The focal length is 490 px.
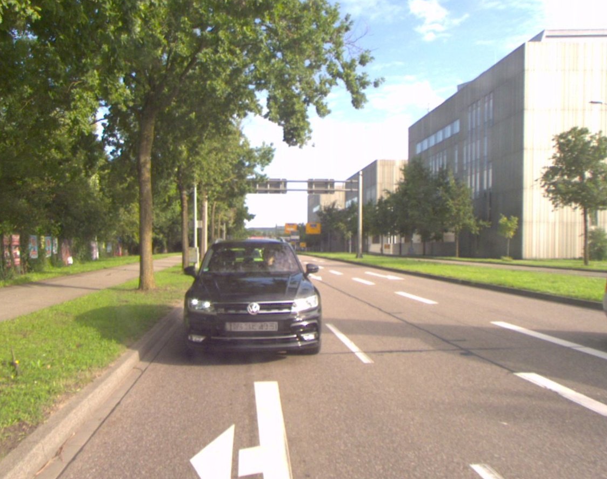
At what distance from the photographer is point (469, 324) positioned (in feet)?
32.9

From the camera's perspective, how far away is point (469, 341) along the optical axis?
27.9ft

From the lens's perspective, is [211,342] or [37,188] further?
[37,188]

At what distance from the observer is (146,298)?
43.6ft

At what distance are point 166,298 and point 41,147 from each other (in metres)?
9.36

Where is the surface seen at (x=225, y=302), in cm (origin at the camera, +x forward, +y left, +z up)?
(572, 97, -74)

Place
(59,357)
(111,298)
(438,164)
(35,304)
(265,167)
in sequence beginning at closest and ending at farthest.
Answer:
(59,357) < (35,304) < (111,298) < (265,167) < (438,164)

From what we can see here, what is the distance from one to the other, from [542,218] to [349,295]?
157 ft

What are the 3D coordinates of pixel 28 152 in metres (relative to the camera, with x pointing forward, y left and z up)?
(16.12, 9.71, 3.06)

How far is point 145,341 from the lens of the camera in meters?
7.62

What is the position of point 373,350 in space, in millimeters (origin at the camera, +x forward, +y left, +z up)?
(7767, -1000, -1715)

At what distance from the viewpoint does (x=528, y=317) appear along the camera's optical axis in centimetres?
1119

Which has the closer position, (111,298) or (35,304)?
(35,304)

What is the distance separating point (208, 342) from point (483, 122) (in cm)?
6709

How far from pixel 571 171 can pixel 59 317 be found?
36.3 m

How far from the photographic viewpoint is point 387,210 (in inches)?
2972

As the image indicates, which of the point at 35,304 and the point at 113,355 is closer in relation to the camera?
the point at 113,355

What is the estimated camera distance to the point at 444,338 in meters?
8.76

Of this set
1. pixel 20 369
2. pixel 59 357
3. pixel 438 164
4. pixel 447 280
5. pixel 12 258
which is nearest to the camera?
pixel 20 369

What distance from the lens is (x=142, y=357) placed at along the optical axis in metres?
6.58

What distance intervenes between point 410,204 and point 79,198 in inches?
1806

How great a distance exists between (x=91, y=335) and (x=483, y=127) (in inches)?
2594

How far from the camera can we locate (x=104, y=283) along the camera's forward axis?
1760 centimetres
